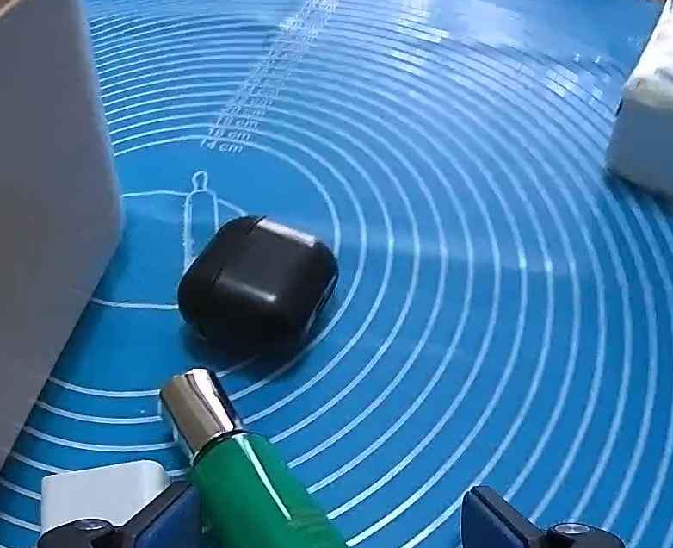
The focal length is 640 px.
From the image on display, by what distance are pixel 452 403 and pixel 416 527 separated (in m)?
0.04

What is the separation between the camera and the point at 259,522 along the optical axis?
0.468ft

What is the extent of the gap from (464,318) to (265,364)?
0.07 metres

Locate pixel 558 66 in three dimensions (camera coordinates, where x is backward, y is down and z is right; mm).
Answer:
(-334, -119, 123)

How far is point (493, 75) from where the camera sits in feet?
1.06

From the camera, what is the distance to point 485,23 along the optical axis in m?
0.37

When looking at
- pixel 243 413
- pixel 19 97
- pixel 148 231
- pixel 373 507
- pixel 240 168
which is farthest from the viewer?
pixel 240 168

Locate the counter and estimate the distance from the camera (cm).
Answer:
(601, 394), 19.1 cm

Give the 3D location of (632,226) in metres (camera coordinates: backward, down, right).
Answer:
(-0.245, -0.022, 0.121)

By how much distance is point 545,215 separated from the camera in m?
0.25

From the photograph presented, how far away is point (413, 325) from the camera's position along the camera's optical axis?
211 mm

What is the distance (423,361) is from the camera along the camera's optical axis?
7.89 inches

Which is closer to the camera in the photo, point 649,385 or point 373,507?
point 373,507

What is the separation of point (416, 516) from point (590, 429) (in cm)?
6.2

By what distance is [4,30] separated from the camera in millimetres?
130

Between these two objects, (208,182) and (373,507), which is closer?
(373,507)

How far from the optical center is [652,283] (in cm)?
22.3

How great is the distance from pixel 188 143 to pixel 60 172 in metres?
0.11
